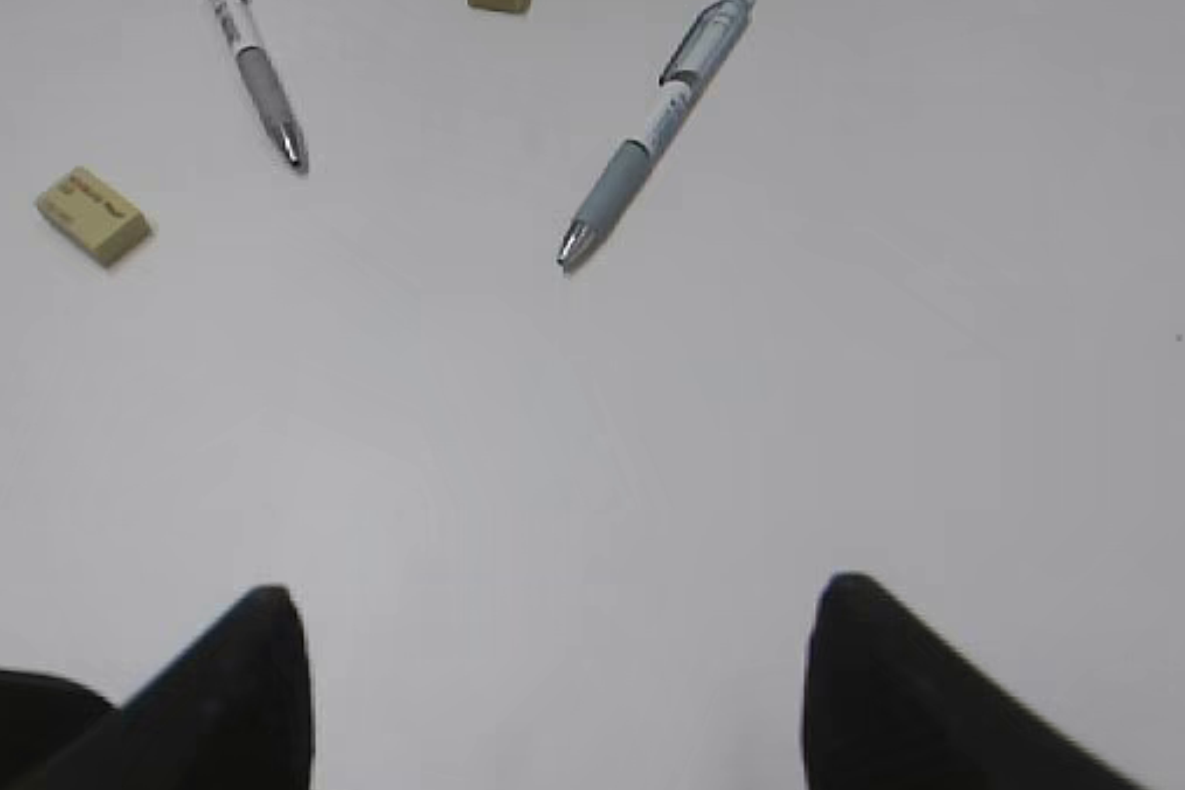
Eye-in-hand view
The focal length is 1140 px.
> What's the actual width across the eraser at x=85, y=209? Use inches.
0.9
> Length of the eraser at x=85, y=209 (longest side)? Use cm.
3.3
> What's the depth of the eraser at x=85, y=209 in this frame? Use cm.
38.8
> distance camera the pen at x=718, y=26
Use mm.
426
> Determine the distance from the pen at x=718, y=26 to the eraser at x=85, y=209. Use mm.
233
